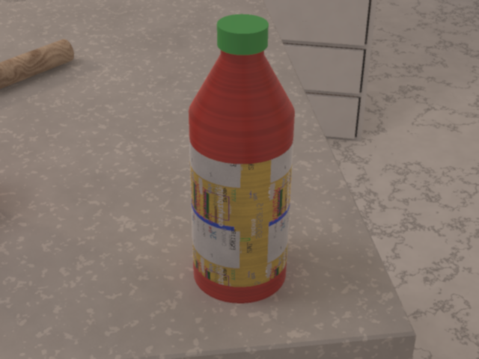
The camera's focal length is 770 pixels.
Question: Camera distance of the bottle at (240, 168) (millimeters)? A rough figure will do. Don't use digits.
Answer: Four hundred sixty-one millimetres

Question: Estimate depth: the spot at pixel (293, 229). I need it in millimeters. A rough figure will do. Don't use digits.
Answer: Five hundred ninety millimetres

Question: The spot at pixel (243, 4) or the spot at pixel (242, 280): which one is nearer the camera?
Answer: The spot at pixel (242, 280)

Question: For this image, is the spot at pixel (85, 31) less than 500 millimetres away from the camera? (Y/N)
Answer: N

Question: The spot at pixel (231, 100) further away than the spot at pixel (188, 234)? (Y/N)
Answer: N

